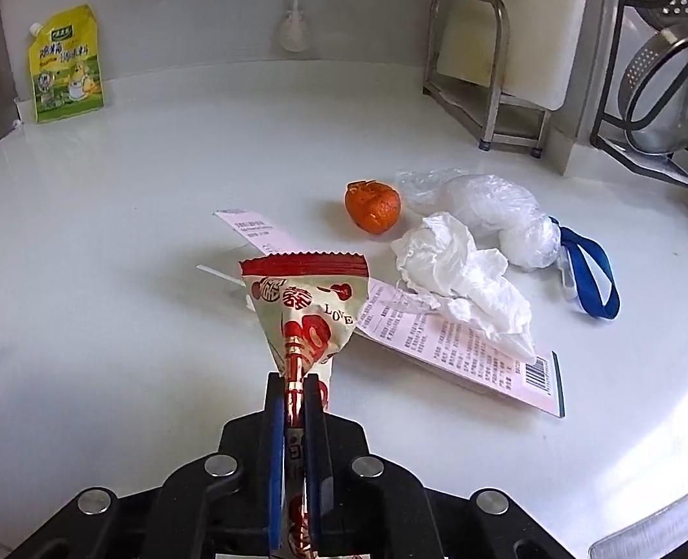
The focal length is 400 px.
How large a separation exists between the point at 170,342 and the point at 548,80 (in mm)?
346

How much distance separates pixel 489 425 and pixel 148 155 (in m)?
0.36

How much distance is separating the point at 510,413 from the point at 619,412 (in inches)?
2.82

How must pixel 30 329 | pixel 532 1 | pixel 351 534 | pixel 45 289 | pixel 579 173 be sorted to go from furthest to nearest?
pixel 579 173
pixel 532 1
pixel 45 289
pixel 30 329
pixel 351 534

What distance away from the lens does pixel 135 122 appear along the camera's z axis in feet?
1.38

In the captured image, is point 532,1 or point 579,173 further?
point 579,173

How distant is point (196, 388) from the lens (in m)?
0.16

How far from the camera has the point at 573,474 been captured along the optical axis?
0.14 metres

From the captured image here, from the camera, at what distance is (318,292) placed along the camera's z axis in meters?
0.13

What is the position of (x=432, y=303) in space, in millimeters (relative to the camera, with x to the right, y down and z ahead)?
(44, 11, 192)

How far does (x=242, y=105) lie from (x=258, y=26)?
0.14 m

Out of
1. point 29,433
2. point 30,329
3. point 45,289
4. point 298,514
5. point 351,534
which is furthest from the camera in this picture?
point 45,289

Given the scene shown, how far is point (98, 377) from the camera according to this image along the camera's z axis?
0.16 metres

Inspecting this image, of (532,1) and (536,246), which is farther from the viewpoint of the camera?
(532,1)

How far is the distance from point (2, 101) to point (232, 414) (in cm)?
64.7

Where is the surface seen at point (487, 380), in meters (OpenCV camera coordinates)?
(0.062, 0.042, 0.160)

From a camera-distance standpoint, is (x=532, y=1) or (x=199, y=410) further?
(x=532, y=1)

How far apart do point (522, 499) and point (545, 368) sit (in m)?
0.07

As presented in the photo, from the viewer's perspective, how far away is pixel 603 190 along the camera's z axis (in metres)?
0.37

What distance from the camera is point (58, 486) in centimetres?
11.6

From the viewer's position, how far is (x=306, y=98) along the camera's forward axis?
48.5 centimetres

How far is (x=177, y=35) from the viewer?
457mm

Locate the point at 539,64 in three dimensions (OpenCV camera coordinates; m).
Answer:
(0.179, -0.188, 0.285)
